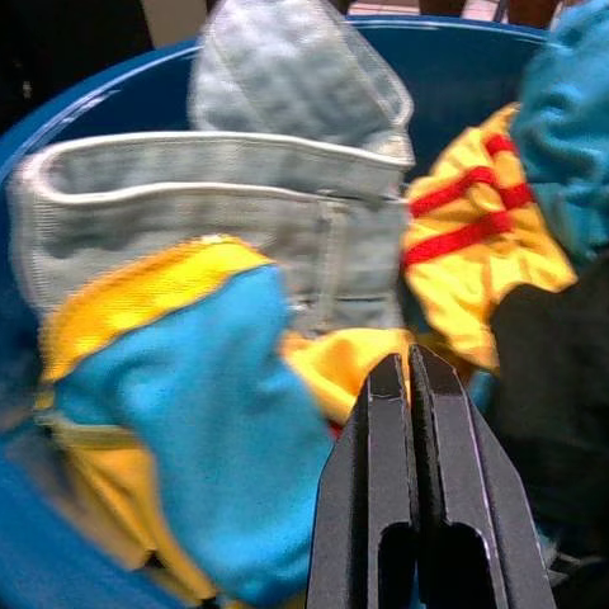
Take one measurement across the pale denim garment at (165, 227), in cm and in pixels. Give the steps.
Physical size ≈ 14.0 cm
Edges: (14, 220), (398, 239)
Size in the image = √((398 - 14)² + (239 - 220)²) = 384 px
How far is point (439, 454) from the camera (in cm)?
7.6
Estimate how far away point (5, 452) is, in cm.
11.3
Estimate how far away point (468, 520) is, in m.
0.066
